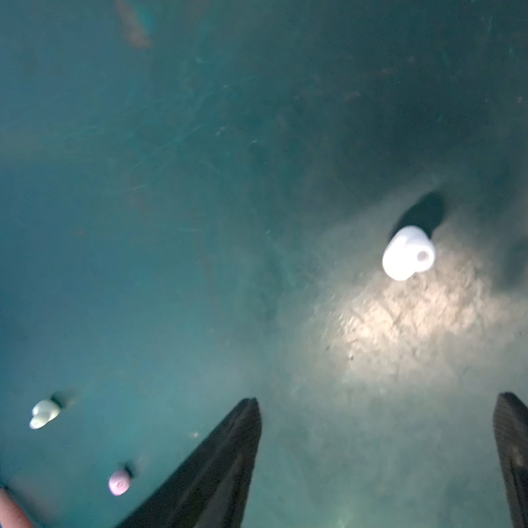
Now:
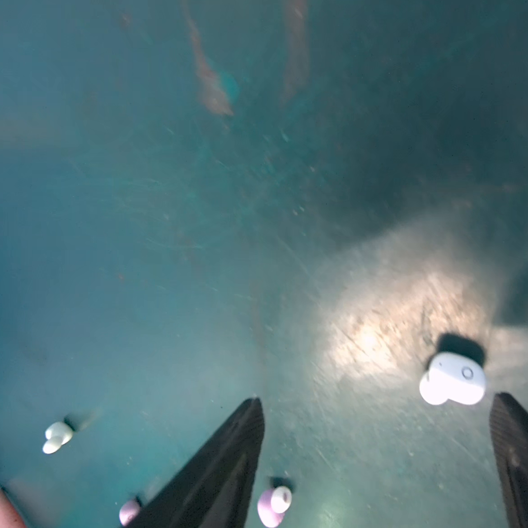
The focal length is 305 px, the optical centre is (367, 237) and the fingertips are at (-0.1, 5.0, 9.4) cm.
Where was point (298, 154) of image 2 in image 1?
[211, 74]
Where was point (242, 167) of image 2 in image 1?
[167, 97]
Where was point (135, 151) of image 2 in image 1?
[75, 100]
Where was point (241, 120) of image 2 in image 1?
[158, 50]
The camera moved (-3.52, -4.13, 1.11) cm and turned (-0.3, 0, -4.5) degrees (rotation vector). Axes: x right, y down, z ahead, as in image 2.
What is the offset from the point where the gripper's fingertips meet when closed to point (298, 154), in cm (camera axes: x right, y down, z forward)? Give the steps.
Match in image 1: (211, 74)
Lens distortion: small
Corrected for the turn = (211, 74) rotated by (0.3, 0, 4.5) degrees = (224, 60)
Shift in y = 60 - 154 = -94 px
Pixels from centre = 60 - 237 = -177 px
Depth = (focal length · move down - pixels from centre · move ahead) / shift = (305 · (-4.13) - (-177) · 1.11) / (-94) = (-1259.65 - (-196.47)) / (-94) = -1063.18 / (-94) = 11.3 cm
Right of the camera ≈ -2.6 cm
Down from the camera ≈ -2.9 cm
From the fingertips = (right, down, depth) - fingertips = (-2.6, -2.9, 11.3) - (-0.1, 5.0, 9.4) = (-2.5, -7.9, 1.9) cm
If I closed now, would that point be between the fingertips? no
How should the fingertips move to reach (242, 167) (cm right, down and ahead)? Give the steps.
Match in image 1: (167, 97)
Lens distortion: small
Corrected for the turn = (167, 97) rotated by (0.3, 0, 4.5) degrees = (178, 80)
Shift in y = 80 - 167 = -87 px
Pixels from centre = 80 - 237 = -157 px
Depth = (focal length · move down - pixels from centre · move ahead) / shift = (305 · (-4.13) - (-157) · 1.11) / (-87) = (-1259.65 - (-174.27)) / (-87) = -1085.38 / (-87) = 12.5 cm
Right of the camera ≈ -5.2 cm
Down from the camera ≈ -2.7 cm
From the fingertips = (right, down, depth) - fingertips = (-5.2, -2.7, 12.5) - (-0.1, 5.0, 9.4) = (-5.1, -7.7, 3.1) cm
If I closed now, would that point be between the fingertips? no
